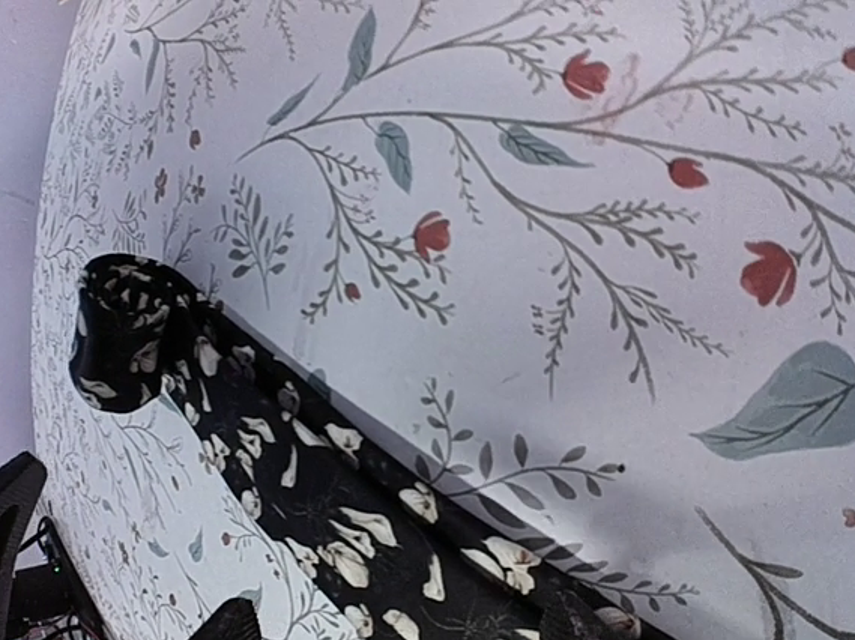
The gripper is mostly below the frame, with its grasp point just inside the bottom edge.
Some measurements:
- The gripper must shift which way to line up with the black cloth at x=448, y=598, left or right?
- right
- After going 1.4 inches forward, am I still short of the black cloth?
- no
